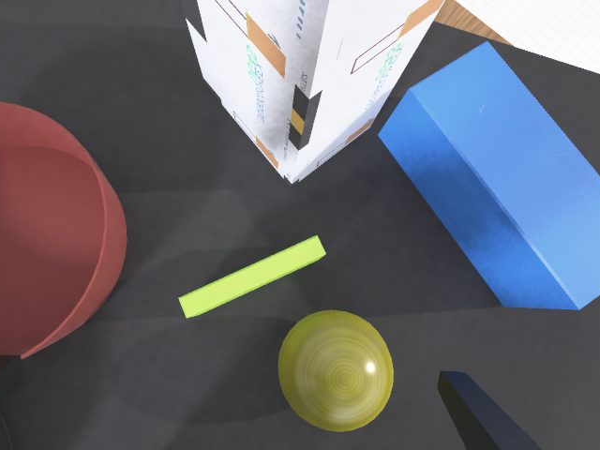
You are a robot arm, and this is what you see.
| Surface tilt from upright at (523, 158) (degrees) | 90 degrees |
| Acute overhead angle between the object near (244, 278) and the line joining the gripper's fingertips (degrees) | 26 degrees |
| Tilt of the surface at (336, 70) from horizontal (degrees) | 90 degrees |
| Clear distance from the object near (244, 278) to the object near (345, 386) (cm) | 1.9 cm |
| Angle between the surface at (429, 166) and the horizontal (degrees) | 90 degrees |
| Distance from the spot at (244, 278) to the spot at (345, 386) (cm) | 5.1 cm |
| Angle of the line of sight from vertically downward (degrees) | 12 degrees |
